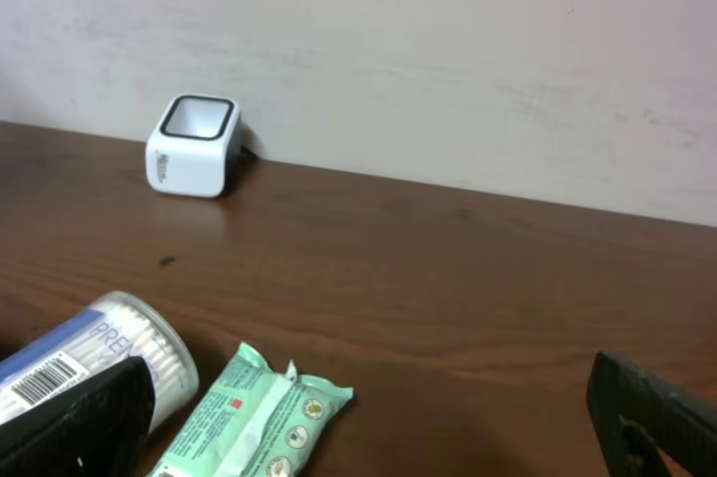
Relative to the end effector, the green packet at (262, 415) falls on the left.
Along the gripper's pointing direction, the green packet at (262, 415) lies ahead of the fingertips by 10 centimetres.
